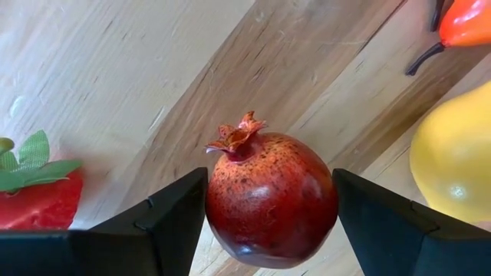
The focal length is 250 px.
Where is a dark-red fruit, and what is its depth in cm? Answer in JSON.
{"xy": [270, 201], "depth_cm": 7.4}
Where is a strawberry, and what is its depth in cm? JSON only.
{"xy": [34, 192], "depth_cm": 8.8}
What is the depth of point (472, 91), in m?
0.091
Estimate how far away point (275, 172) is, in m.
0.076
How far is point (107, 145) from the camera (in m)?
0.102
